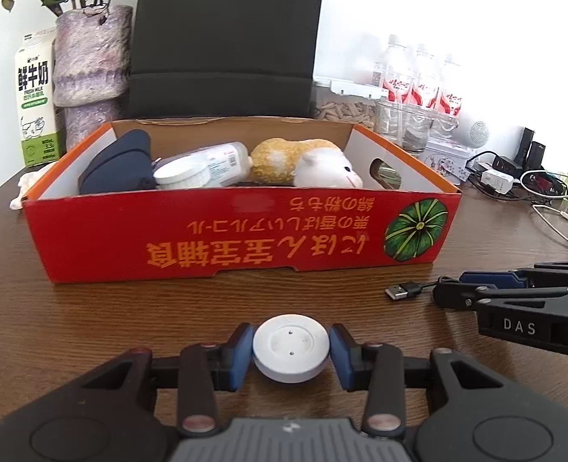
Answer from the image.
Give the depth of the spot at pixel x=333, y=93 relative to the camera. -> ~42.2cm
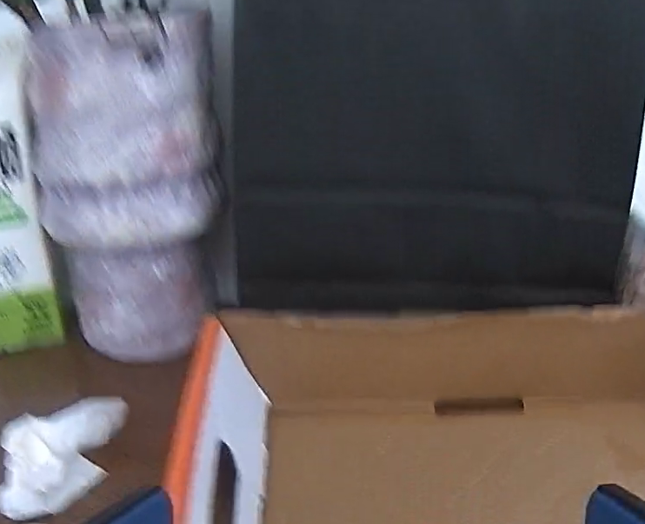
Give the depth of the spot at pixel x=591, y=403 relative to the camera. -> ~40.0cm
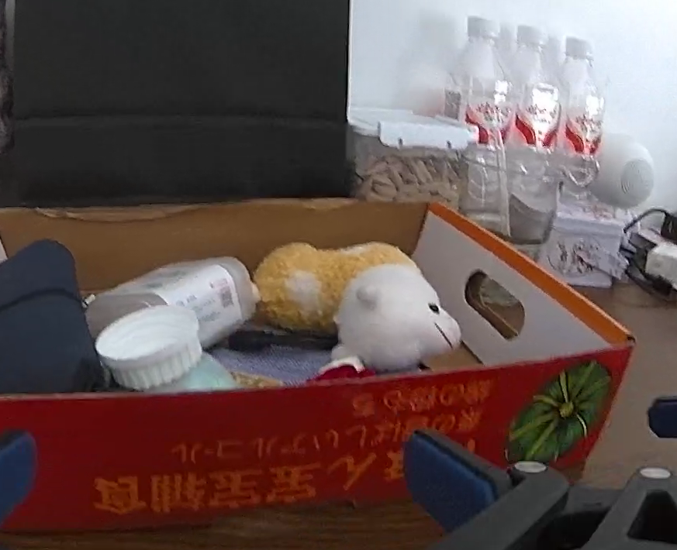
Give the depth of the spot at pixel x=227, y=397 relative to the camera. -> ~18.3cm
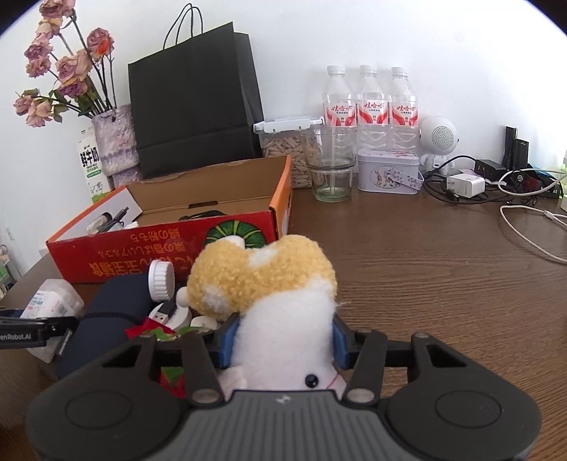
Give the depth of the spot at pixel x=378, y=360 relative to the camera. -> ~7.2cm
